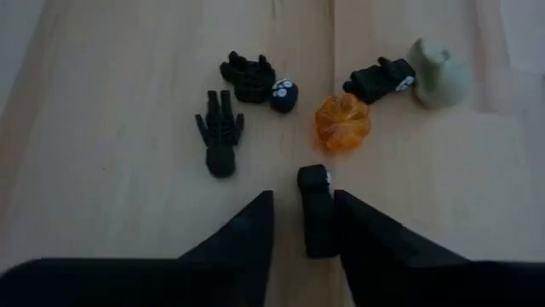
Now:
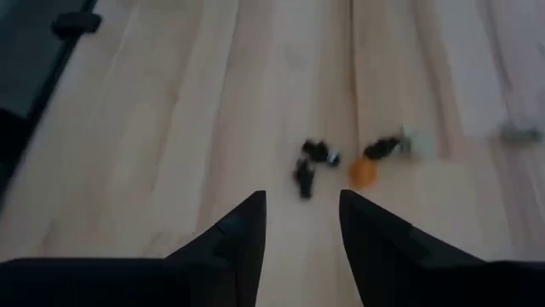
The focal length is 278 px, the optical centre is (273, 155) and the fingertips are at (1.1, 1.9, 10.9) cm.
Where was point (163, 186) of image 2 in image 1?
out of view
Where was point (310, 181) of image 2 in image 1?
[235, 139]
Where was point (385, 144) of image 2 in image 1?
[388, 70]
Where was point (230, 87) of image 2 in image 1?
out of view
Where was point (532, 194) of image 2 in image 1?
out of view
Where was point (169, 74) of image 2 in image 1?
out of view
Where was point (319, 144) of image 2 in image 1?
[257, 63]
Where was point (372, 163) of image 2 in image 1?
[361, 109]
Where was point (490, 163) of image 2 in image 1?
out of view
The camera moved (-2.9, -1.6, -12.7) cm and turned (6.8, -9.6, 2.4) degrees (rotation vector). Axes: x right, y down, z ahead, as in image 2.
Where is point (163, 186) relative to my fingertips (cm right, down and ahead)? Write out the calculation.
Match in image 1: out of view, so can't triangulate
Estimated depth ≈ 25.5 cm
Right of the camera = (x - centre x) * depth / focal length = (163 - 273) * 25.5 / 278 = -10.1 cm
Down from the camera = (y - centre y) * depth / focal length = (186 - 155) * 25.5 / 278 = 2.8 cm
From the fingertips = (right, down, depth) - fingertips = (-10.1, 2.8, 25.5) - (1.1, 1.9, 10.9) = (-11.2, 0.9, 14.6) cm
Between the fingers? no
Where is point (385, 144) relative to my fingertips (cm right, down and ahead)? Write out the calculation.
Match in image 1: (388, 70)
Lens distortion: small
Without the rotation = (388, 70) rotated by (-6.8, 9.6, -2.4) degrees = (439, 93)
Disparity in x = 439 - 385 = 54 px
Pixels from centre = 439 - 273 = 166 px
Depth = (focal length * move right - pixels from centre * move ahead) / disparity = (278 * (-2.9) - 166 * (-12.7)) / 54 = (-806.2 - (-2108.2)) / 54 = 1302 / 54 = 24.1 cm
Right of the camera = (x - centre x) * depth / focal length = (385 - 273) * 24.1 / 278 = 9.7 cm
Down from the camera = (y - centre y) * depth / focal length = (144 - 155) * 24.1 / 278 = -1.0 cm
From the fingertips = (right, down, depth) - fingertips = (9.7, -1.0, 24.1) - (1.1, 1.9, 10.9) = (8.6, -2.9, 13.2) cm
Between the fingers? no
